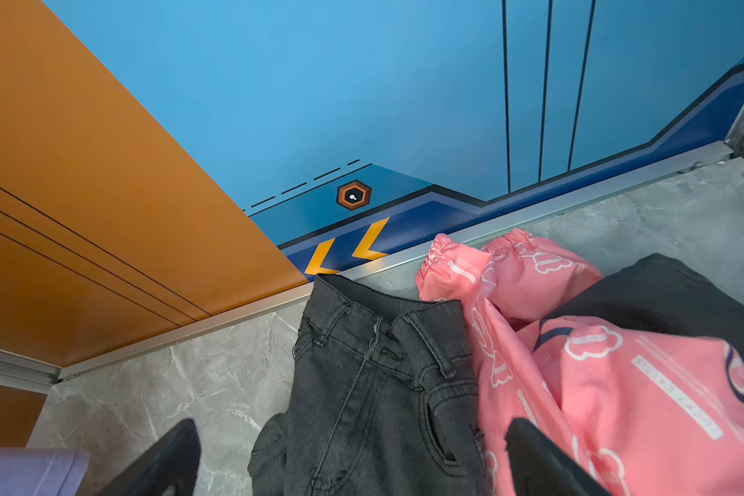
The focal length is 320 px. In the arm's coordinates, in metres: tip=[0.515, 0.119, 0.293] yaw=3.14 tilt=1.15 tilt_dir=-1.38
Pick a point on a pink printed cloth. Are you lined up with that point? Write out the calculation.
Pink printed cloth: pixel (654, 406)
Spot straight below the gripper: (455, 477)
Error right in the image ~ 0.115 m
Error up in the image ~ 0.021 m
Image right, in the arm's axes = (cos(yaw), sin(yaw)) = (cos(3.14), sin(3.14)) = (-1.000, 0.002)
Image up, in the arm's axes = (-sin(yaw), cos(yaw)) = (-0.002, -1.000)
Move = error right * image right + error up * image up = 0.115 * (-1.000, 0.002) + 0.021 * (-0.002, -1.000) = (-0.115, -0.021) m
Target = tip + move = (0.515, 0.119) + (-0.115, -0.021) = (0.400, 0.098) m
Length of the move = sqrt((-0.115)**2 + (-0.021)**2) = 0.117 m
Lined up (within 0.02 m)? 0.117 >= 0.02, so no
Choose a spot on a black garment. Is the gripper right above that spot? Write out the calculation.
Black garment: pixel (367, 463)
Spot straight below the gripper: (455, 477)
Error right in the image ~ -0.081 m
Error up in the image ~ 0.015 m
Image right, in the arm's axes = (cos(yaw), sin(yaw)) = (cos(3.14), sin(3.14)) = (-1.000, 0.002)
Image up, in the arm's axes = (-sin(yaw), cos(yaw)) = (-0.002, -1.000)
Move = error right * image right + error up * image up = -0.081 * (-1.000, 0.002) + 0.015 * (-0.002, -1.000) = (0.081, -0.015) m
Target = tip + move = (0.515, 0.119) + (0.081, -0.015) = (0.596, 0.104) m
Length of the move = sqrt(0.081**2 + (-0.015)**2) = 0.082 m
Lined up (within 0.02 m)? 0.082 >= 0.02, so no
